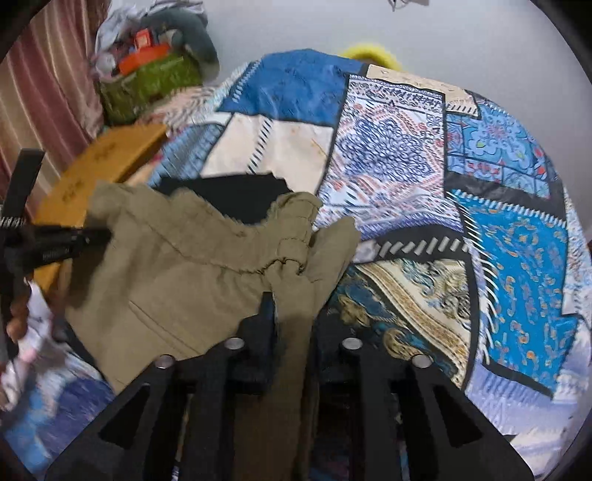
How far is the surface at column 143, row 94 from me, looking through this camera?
about 818 millimetres
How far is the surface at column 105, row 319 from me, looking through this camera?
about 148 millimetres
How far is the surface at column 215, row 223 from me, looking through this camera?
about 187 millimetres
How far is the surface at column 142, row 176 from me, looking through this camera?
about 293 millimetres
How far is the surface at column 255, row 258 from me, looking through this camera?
about 145 millimetres
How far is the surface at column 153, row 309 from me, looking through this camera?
about 140 millimetres
